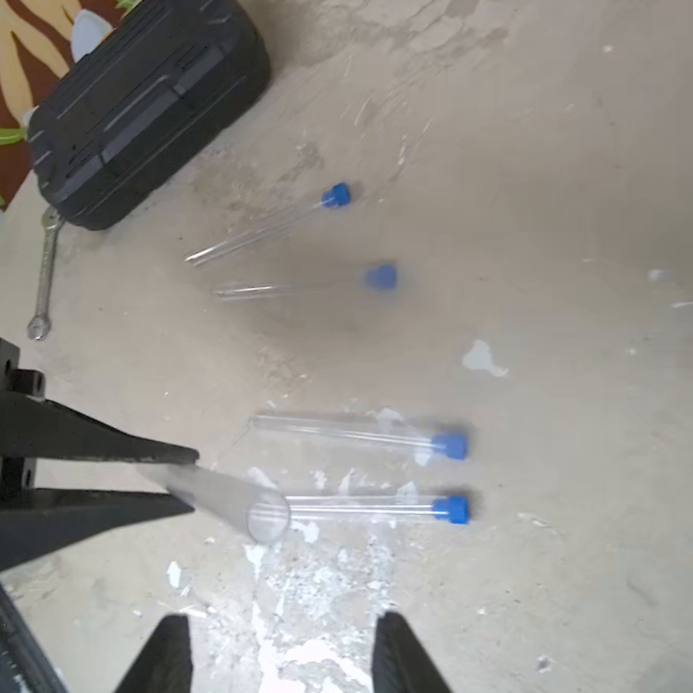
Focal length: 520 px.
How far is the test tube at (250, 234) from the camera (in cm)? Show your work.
Actual size ~ 15.9 cm
Edges: (188, 262), (349, 191)
Size in the image = sqrt((349 - 188)**2 + (262 - 191)**2) = 176 px
Distance = focal length * actual size / size in the image = 520 * 15.9 / 176 = 47.0 cm
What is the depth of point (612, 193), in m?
0.343
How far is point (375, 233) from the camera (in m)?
0.410
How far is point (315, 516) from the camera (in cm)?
37.0
